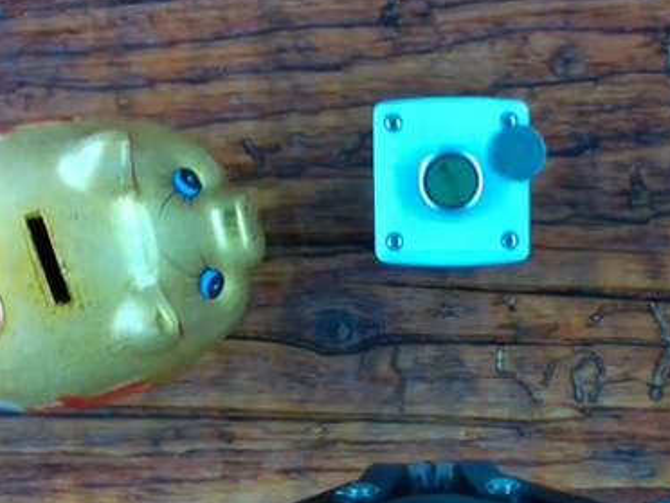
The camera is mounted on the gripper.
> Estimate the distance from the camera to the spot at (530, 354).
The spot at (530, 354) lies at roughly 433 mm from the camera.
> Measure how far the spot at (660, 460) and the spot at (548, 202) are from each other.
Measured in 3D, the distance from the spot at (660, 460) to the spot at (548, 202) is 153 mm.
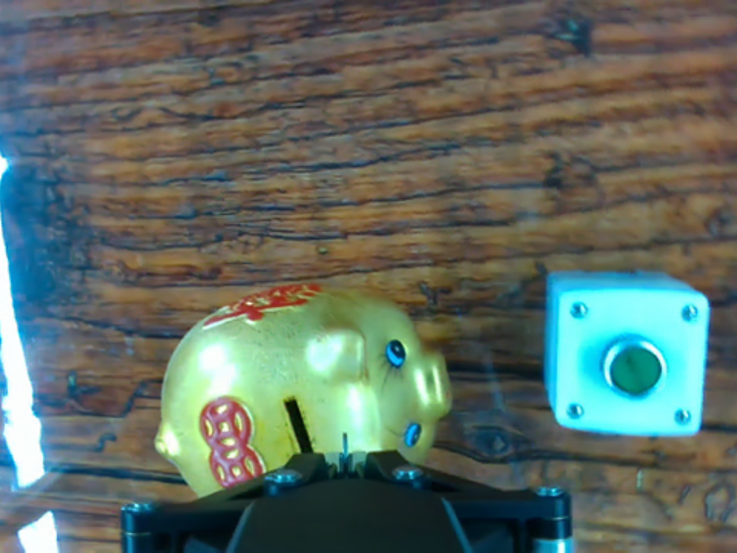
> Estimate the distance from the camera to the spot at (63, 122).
The spot at (63, 122) lies at roughly 463 mm from the camera.
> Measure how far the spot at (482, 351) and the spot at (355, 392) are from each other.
Measured in 3D, the distance from the spot at (482, 351) to the spot at (355, 392) is 127 mm.
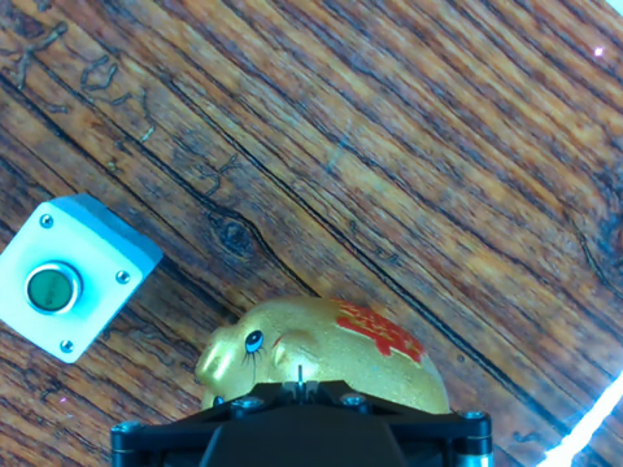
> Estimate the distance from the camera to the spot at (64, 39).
The spot at (64, 39) lies at roughly 389 mm from the camera.
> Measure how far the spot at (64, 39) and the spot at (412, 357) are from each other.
Measured in 3D, the distance from the spot at (64, 39) to the spot at (412, 357) is 304 mm.
